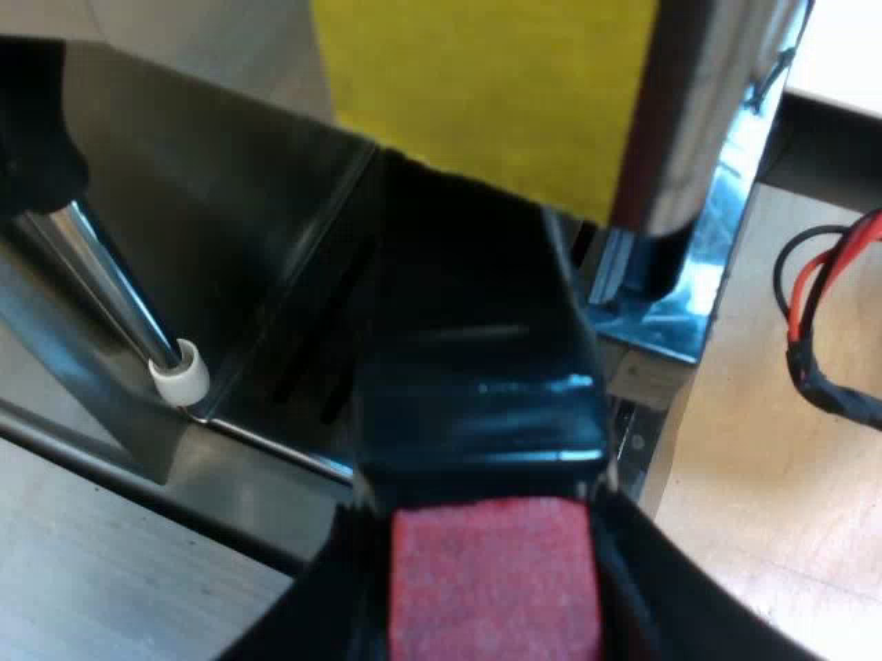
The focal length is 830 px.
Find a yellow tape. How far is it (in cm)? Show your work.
Location: (510, 95)
Endpoints: (336, 112), (631, 112)
Size in the image = 631 - 336 = 295 px
Real size ≈ 2.4 cm
Distance from the camera = focal length · real size / size in the image = 830 · 2.4 / 295 = 6.8 cm
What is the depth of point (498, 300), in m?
0.09
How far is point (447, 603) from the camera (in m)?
0.08
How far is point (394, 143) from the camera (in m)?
0.07
